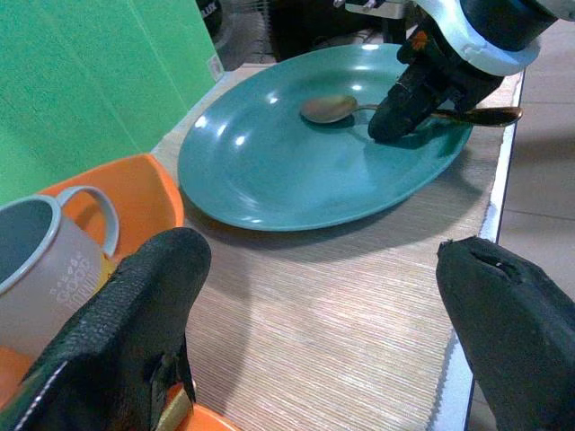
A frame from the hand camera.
Taking 10 cm as the threshold, is the spot at (438,110) beyond it from the camera?
[a] Yes [b] No
[a]
How far are the spot at (244,277) and the spot at (489,221) from each other?
[a] 15.9 cm [b] 7.7 cm [c] 11.1 cm [d] 22.8 cm
[a]
Between the spot at (211,303) and the spot at (249,334), what's the distance?
[a] 3.7 cm [b] 1.7 cm
[a]
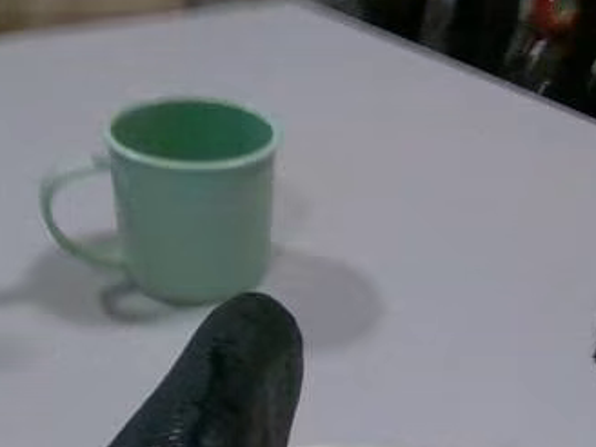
Taking 20 cm as the threshold, is the spot at (311,293) beyond it from the camera?
[a] No [b] Yes
[b]
How far are the spot at (202,248) and the spot at (360,282) from each other?
[a] 5.2 cm [b] 3.0 cm [c] 15.2 cm [d] 8.9 cm
[d]
Between the spot at (244,173) and the spot at (202,220), what's the distance?
2.8 cm.
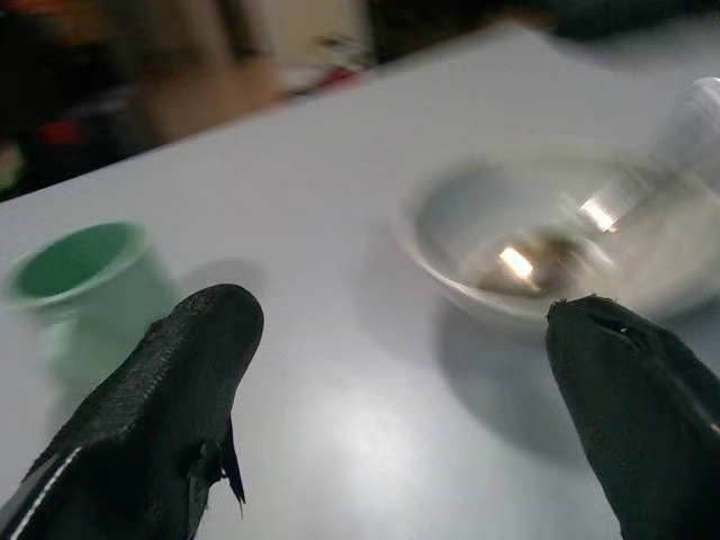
Taking 60 cm as the threshold, is the spot at (162,295) beyond it from the camera?
[a] Yes [b] No
[b]
How far are the spot at (532,453) and the spot at (475,405) from each other?
[a] 3.6 cm [b] 13.8 cm [c] 7.1 cm
[a]
Between the spot at (179,308) and the spot at (73,254), what's the distance?
[a] 26.9 cm [b] 44.0 cm [c] 16.4 cm [d] 71.9 cm
[a]
